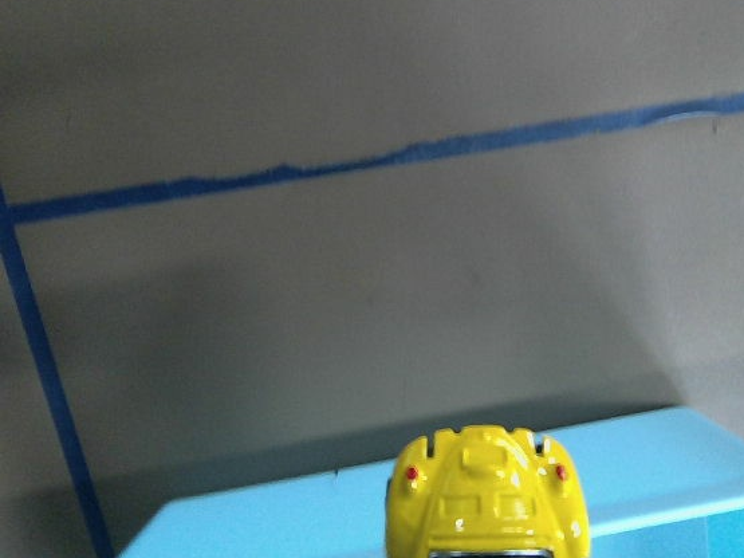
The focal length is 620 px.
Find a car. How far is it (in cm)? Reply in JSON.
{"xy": [487, 509], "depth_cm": 13.3}
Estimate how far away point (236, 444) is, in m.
0.33
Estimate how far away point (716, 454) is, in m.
0.28
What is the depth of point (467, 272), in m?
0.32
